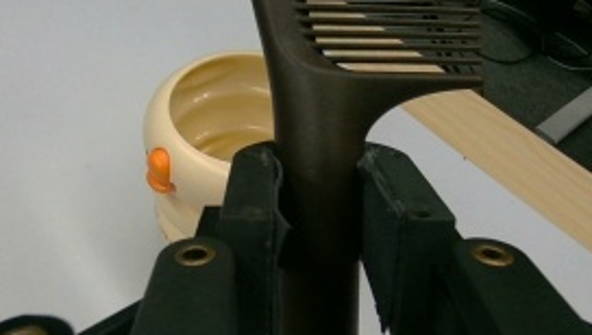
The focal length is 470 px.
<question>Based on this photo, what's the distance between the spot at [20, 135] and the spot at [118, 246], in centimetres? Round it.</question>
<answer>About 12 centimetres.</answer>
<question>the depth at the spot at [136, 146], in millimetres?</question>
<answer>Around 330 millimetres.</answer>
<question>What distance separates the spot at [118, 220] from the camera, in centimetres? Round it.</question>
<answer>Depth: 29 centimetres.</answer>
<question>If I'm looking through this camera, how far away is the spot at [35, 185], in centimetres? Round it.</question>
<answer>30 centimetres from the camera.</answer>
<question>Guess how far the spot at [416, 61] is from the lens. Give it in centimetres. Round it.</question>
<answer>About 10 centimetres from the camera.</answer>
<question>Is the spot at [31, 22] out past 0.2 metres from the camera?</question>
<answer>yep</answer>
